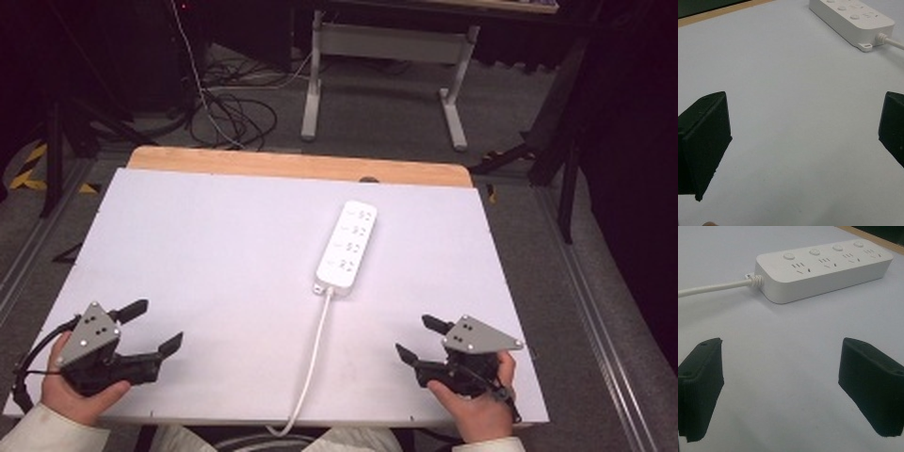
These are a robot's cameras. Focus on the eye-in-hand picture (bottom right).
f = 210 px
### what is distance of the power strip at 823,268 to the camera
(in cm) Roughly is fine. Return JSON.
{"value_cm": 26}

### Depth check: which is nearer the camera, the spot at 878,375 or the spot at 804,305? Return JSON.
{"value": "spot at 878,375"}

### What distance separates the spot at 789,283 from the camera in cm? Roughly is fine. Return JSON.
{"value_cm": 23}

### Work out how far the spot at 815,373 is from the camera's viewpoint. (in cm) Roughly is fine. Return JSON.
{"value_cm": 19}

